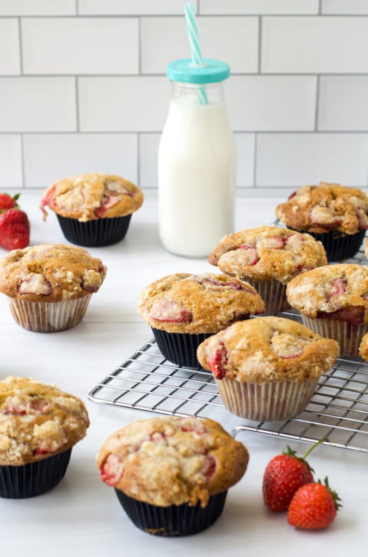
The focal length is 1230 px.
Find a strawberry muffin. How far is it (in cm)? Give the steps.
Pixel: (172, 472)
Opposite edges: (99, 471), (244, 472)
Apparent size = √((244 − 99)² + (472 − 471)²) = 145 px
Actual size ≈ 7.6 cm
Distance from the camera = focal length × actual size / apparent size = 1230 × 7.6 / 145 = 64.5 cm
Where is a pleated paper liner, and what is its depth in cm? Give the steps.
Pixel: (173, 515)
Opposite edges: (127, 514), (219, 515)
Apparent size = √((219 − 127)² + (515 − 514)²) = 92 px
Actual size ≈ 4.9 cm
Distance from the camera = focal length × actual size / apparent size = 1230 × 4.9 / 92 = 65.5 cm
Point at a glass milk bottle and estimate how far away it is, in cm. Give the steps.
Pixel: (197, 161)
Opposite edges: (193, 257), (205, 60)
Apparent size = √((205 − 193)² + (257 − 60)²) = 197 px
Actual size ≈ 16.4 cm
Distance from the camera = focal length × actual size / apparent size = 1230 × 16.4 / 197 = 102.4 cm
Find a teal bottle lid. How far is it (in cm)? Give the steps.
Pixel: (198, 71)
Opposite edges: (166, 70), (230, 71)
Apparent size = √((230 − 166)² + (71 − 70)²) = 64 px
Actual size ≈ 5.1 cm
Distance from the camera = focal length × actual size / apparent size = 1230 × 5.1 / 64 = 98.0 cm
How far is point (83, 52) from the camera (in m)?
1.207
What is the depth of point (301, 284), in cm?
85.2
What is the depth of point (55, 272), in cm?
88.3
